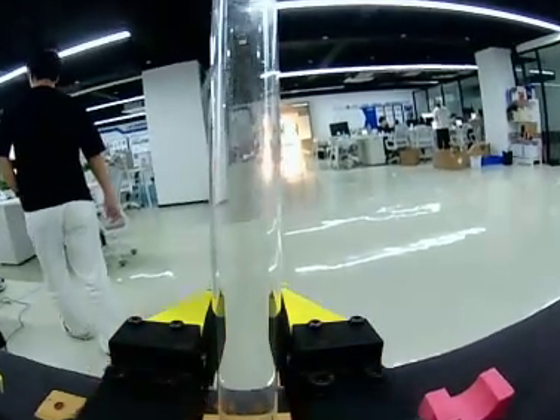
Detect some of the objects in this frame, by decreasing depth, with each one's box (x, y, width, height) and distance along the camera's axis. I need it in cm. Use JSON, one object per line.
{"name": "white office chair", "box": [327, 138, 15, 31], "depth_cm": 580.6}
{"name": "cardboard box", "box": [400, 147, 20, 19], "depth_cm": 570.4}
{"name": "white office chair", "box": [410, 125, 25, 32], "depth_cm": 555.1}
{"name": "cardboard box", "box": [434, 150, 35, 21], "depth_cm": 517.9}

